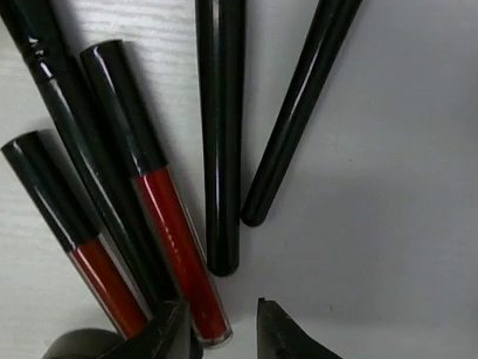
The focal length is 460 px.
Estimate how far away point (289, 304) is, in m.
0.165
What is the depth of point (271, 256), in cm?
15.9
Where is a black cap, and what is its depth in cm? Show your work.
Location: (34, 166)
Edge pixels: (17, 138), (82, 243)
Apparent size = sqrt((82 - 17)^2 + (243 - 138)^2) = 123 px
Actual size ≈ 3.8 cm
Distance = focal length * actual size / apparent size = 460 * 3.8 / 123 = 14.2 cm
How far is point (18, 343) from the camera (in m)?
0.180
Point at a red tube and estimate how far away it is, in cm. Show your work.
Location: (170, 219)
Edge pixels: (169, 264), (200, 251)
Apparent size = sqrt((200 - 169)^2 + (264 - 251)^2) = 34 px
Actual size ≈ 1.1 cm
Distance = focal length * actual size / apparent size = 460 * 1.1 / 34 = 14.9 cm
